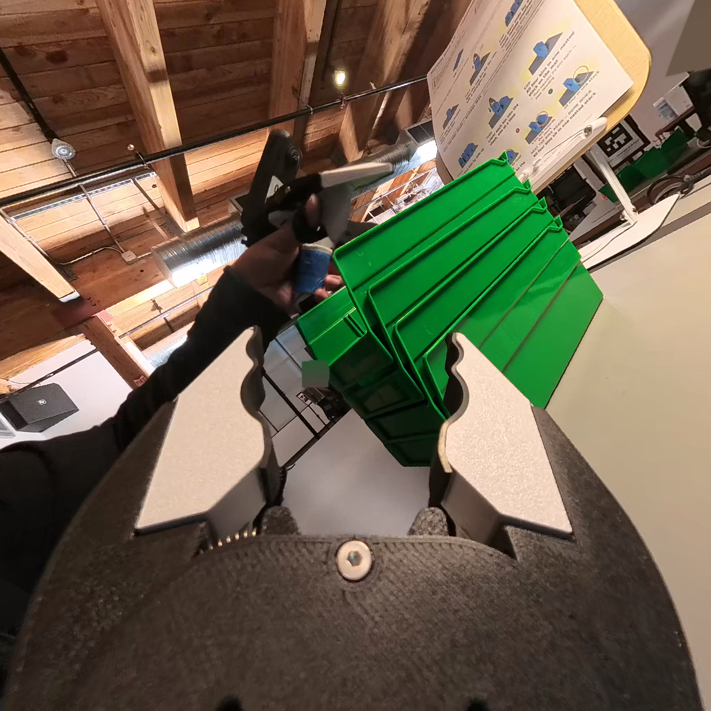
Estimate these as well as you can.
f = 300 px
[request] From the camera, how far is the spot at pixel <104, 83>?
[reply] about 199.3 centimeters
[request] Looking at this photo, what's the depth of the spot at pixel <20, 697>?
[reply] about 4.0 centimeters
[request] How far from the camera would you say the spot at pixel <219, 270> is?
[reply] about 452.8 centimeters
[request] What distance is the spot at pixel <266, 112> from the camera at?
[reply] about 301.0 centimeters
